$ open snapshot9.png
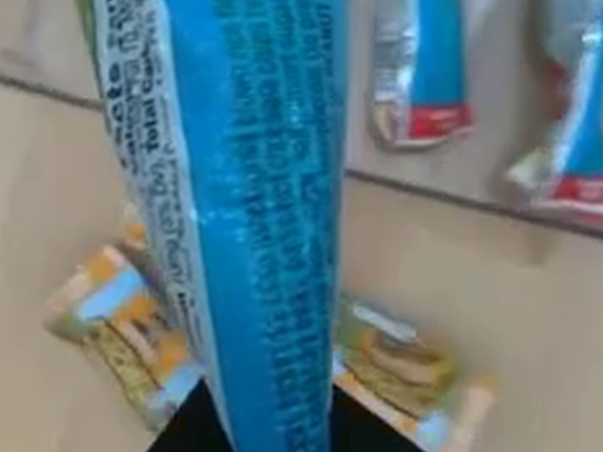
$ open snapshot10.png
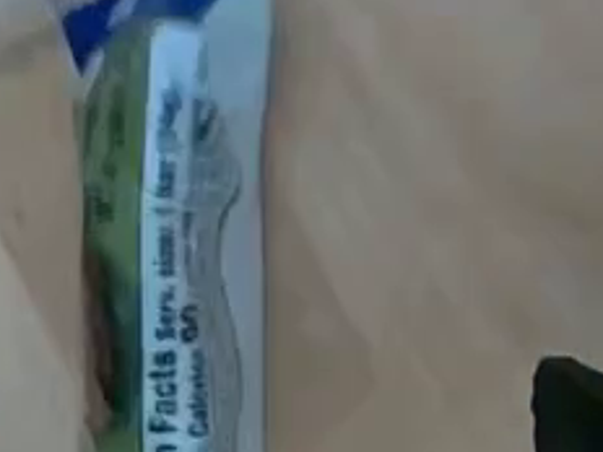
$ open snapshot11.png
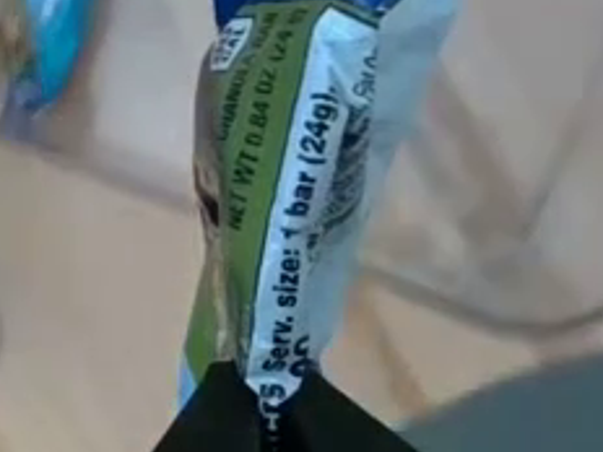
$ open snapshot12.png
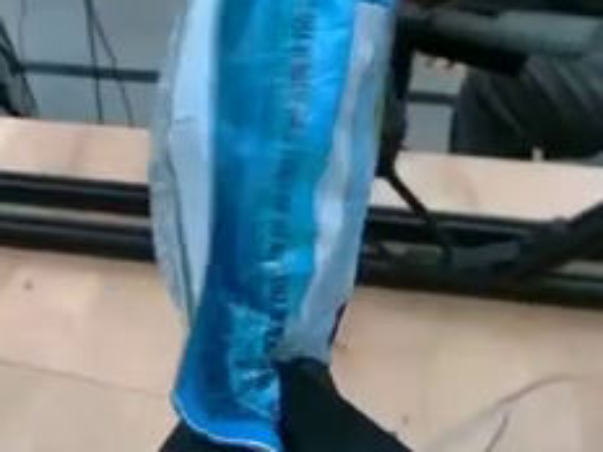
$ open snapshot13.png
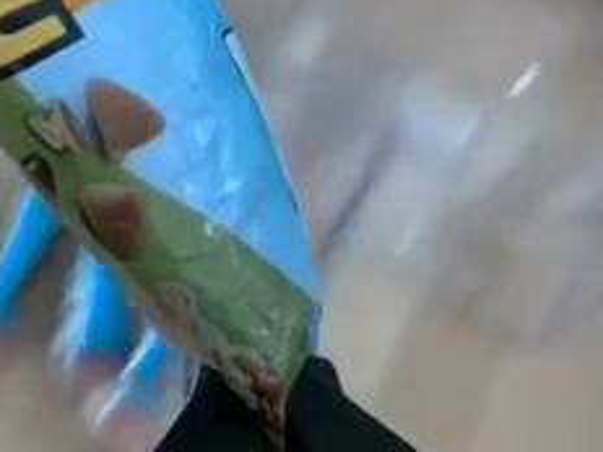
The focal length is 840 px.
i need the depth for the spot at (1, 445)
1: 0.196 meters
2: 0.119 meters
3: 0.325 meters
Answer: 3
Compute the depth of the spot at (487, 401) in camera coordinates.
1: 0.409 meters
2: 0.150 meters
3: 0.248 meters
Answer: 1
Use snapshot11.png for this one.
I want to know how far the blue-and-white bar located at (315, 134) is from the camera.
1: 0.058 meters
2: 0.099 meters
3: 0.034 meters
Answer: 2
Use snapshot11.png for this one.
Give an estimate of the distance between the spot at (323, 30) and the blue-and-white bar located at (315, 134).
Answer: 0.013 meters
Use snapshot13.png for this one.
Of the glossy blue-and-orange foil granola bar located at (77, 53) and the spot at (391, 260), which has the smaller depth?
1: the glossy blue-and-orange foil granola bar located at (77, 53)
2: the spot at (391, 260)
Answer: 1
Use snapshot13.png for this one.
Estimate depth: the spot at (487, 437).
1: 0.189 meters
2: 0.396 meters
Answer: 2
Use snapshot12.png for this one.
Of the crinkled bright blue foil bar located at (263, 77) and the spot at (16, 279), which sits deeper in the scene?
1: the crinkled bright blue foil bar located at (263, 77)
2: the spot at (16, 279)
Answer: 2
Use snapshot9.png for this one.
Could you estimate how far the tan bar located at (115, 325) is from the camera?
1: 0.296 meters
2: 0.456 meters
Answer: 1
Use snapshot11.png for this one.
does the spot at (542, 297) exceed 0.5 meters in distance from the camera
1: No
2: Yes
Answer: 1
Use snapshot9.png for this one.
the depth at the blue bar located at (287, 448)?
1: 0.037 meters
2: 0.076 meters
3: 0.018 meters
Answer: 2
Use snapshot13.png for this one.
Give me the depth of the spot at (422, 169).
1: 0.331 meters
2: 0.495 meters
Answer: 2
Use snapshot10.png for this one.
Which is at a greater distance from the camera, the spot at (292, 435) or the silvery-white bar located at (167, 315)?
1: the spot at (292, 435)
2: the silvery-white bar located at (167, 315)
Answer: 1
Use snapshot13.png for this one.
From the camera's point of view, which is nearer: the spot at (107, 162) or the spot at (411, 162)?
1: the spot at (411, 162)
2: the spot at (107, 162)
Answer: 2
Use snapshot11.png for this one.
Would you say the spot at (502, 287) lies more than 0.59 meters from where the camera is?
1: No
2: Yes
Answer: 1
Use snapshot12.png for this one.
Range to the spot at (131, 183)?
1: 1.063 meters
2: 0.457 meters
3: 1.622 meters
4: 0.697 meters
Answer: 4
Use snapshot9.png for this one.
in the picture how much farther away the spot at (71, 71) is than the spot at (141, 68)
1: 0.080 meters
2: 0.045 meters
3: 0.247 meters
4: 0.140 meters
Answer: 3
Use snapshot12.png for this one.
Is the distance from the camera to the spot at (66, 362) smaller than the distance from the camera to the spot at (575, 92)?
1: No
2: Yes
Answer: 2
